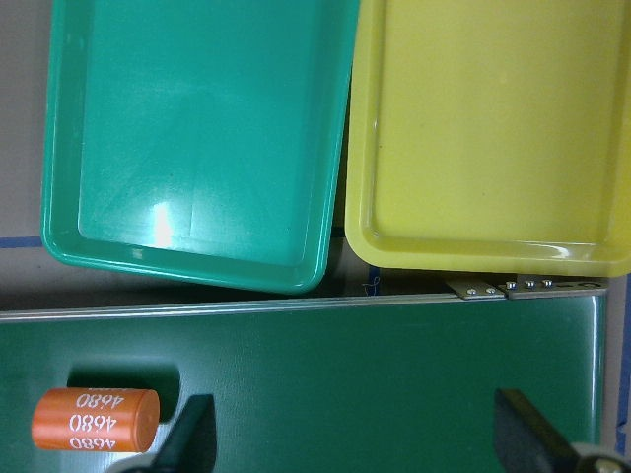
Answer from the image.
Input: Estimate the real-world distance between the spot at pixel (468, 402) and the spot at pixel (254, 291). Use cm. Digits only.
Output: 20.2
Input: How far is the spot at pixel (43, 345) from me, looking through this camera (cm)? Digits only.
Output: 36.3
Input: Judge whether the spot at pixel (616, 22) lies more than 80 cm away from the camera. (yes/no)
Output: no
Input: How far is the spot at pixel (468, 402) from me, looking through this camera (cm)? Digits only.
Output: 36.0
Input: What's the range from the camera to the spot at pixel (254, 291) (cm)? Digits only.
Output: 41.6
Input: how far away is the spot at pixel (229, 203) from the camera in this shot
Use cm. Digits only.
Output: 41.2
